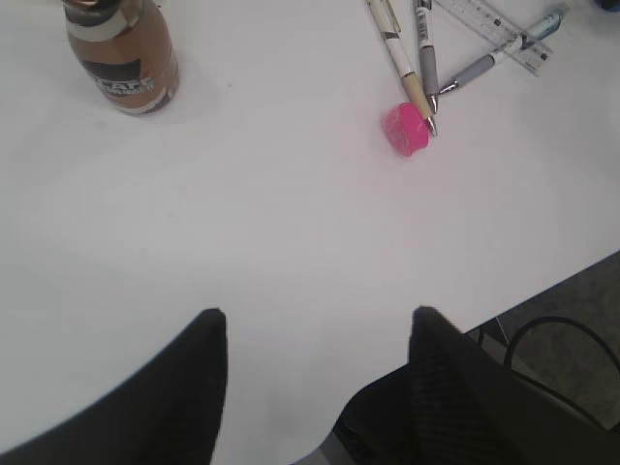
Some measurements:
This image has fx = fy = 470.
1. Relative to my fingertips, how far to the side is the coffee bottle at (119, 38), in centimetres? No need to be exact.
11 cm to the left
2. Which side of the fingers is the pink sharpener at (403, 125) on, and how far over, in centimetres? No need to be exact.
7 cm to the right
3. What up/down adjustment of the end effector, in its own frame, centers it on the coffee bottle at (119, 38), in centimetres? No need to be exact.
7 cm up
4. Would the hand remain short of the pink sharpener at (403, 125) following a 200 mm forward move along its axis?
Yes
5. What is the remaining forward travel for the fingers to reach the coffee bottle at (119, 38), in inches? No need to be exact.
Roughly 7 in
